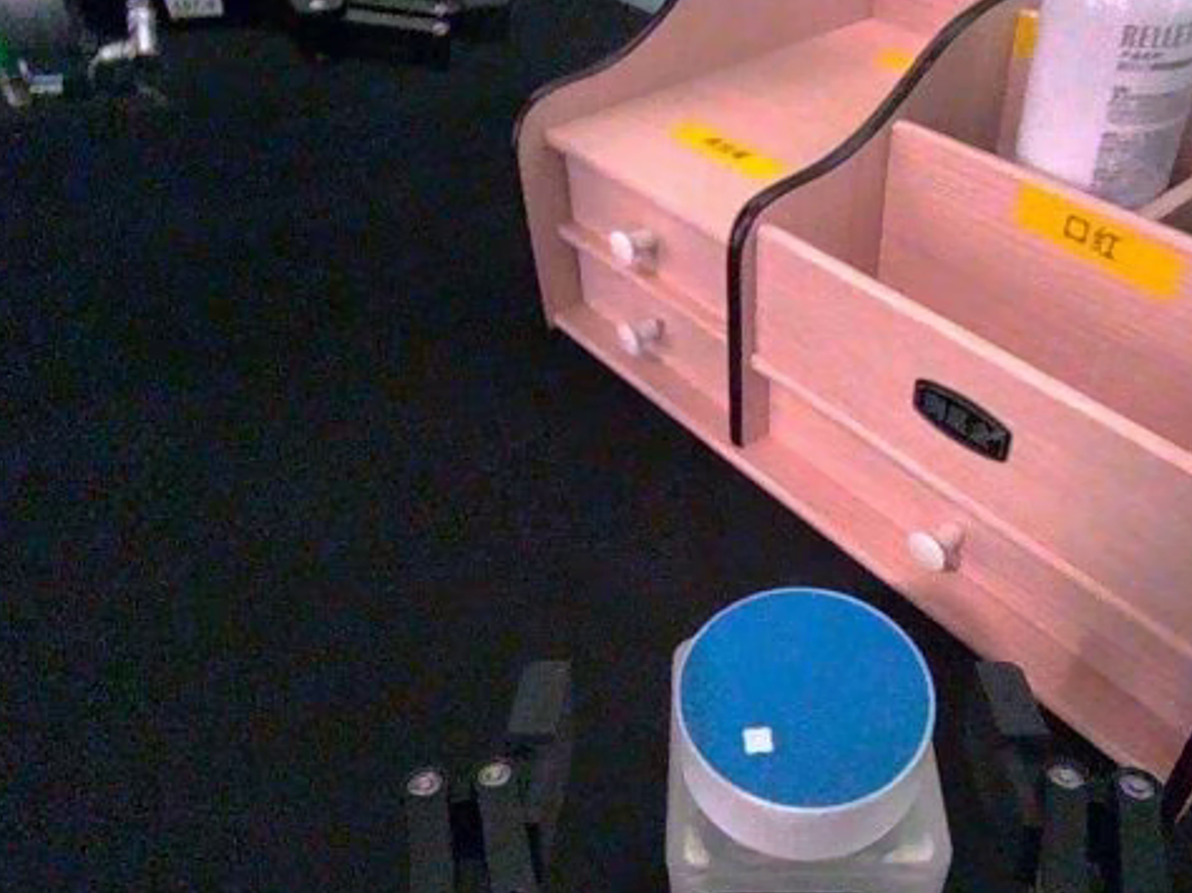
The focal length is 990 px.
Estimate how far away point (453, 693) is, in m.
0.271
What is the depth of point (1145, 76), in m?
0.252
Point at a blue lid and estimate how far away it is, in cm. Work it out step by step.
Location: (808, 693)
Edges: (680, 698), (931, 698)
Size in the image = 931 - 680 = 251 px
Physical size ≈ 5.2 cm
Distance from the camera = focal length · physical size / size in the image = 990 · 5.2 / 251 = 20.5 cm
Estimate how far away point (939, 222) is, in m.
0.305
